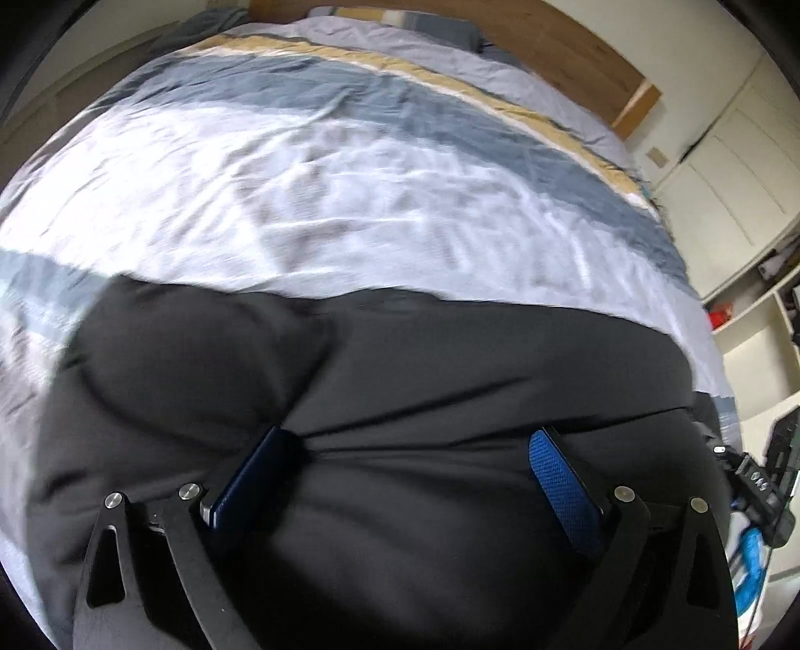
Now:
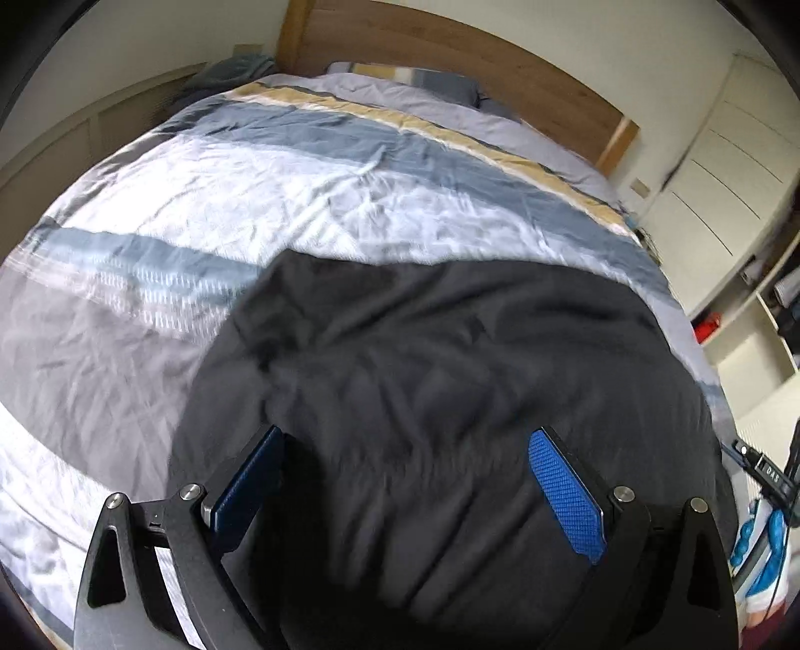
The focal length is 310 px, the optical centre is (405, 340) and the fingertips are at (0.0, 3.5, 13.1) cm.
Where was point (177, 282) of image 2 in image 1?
[52, 320]
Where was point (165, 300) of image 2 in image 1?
[42, 346]
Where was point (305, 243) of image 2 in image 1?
[192, 240]
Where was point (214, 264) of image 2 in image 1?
[85, 286]
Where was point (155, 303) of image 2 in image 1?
[37, 350]
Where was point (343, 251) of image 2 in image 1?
[238, 250]
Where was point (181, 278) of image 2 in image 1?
[54, 312]
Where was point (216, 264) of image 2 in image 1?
[87, 286]
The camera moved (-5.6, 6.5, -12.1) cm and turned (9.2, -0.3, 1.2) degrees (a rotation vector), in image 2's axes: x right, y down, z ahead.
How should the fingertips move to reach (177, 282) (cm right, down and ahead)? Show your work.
In image 1: (52, 320)
Lens distortion: too large to triangulate
Depth ≈ 23.9 cm
Right of the camera ≈ -22.4 cm
Down from the camera ≈ -5.7 cm
Offset = (right, down, depth) − fingertips = (-22.4, -5.7, 23.9) − (0.0, 3.5, 13.1) = (-22.4, -9.2, 10.8) cm
Between the fingers? no
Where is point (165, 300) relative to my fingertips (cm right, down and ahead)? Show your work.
In image 1: (42, 346)
Lens distortion: too large to triangulate
Depth ≈ 22.5 cm
Right of the camera ≈ -22.7 cm
Down from the camera ≈ -3.8 cm
Offset = (right, down, depth) − fingertips = (-22.7, -3.8, 22.5) − (0.0, 3.5, 13.1) = (-22.7, -7.3, 9.4) cm
Between the fingers? no
